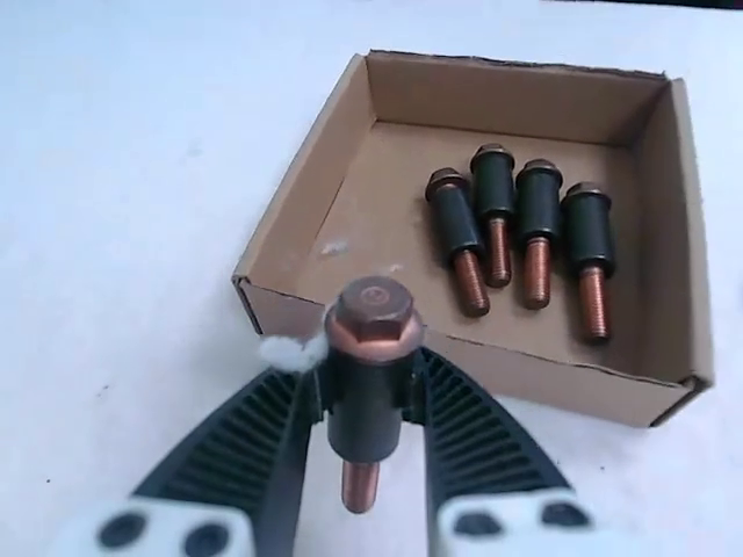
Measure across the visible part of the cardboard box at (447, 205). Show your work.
Physical size ≈ 16.3 cm
Endpoints: (288, 169), (705, 263)
Size in pixels = √((705 - 288)² + (263 - 169)²) = 427 px
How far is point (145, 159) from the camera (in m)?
0.303
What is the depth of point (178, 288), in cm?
24.3
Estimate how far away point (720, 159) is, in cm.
27.0
